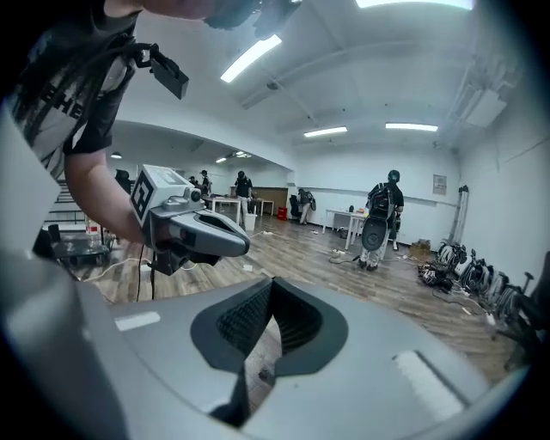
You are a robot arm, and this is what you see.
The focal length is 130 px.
<question>How far does the camera sit from the spot at pixel (328, 199)? Measure in cm. Round it. Say it as you would aloud.</question>
<answer>four hundred seventy-six centimetres</answer>
<question>How far does the spot at pixel (308, 143) lie from the point of view of this shot? Measure in cm. Round it. Say it as you would aloud.</question>
<answer>four hundred fifty-four centimetres</answer>
<question>Camera-to-spot at pixel (310, 173) range? Measure in cm. Round it. Say it as you would aloud.</question>
<answer>five hundred twenty-five centimetres</answer>
<question>Camera-to-spot at pixel (166, 231) range? Measure in cm. Round it. Say it as you would aloud.</question>
<answer>twelve centimetres</answer>
<question>Judging from the image, how far is the spot at pixel (328, 199) from the spot at pixel (308, 143)? Measure in cm. Round it. Say it as you would aloud.</question>
<answer>two hundred thirty-two centimetres</answer>
<question>I want to know how far the spot at pixel (375, 118) is from the camera. Measure in cm. Round it. Say it as you would aloud.</question>
<answer>two hundred thirty-two centimetres</answer>
<question>Need depth of the spot at pixel (202, 126) from the camera. Measure in cm. Round it. Say it as you would aloud.</question>
<answer>two hundred forty centimetres</answer>
<question>Camera-to-spot at pixel (388, 156) range? Measure in cm. Round it. Say it as you would aloud.</question>
<answer>three hundred twenty centimetres</answer>
